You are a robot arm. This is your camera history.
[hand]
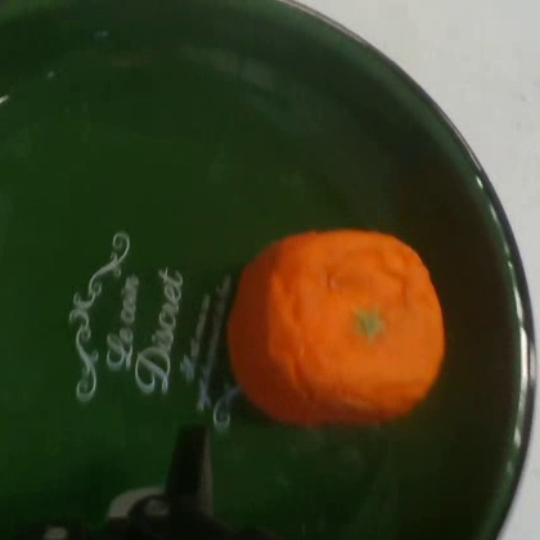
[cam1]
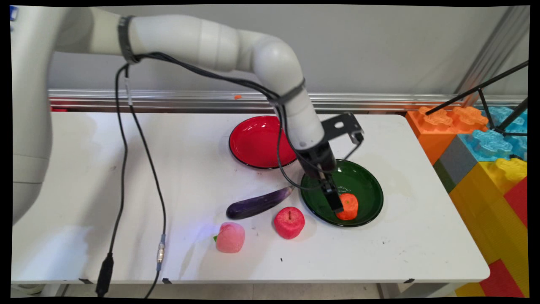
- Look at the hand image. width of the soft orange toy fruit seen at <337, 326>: 6 cm
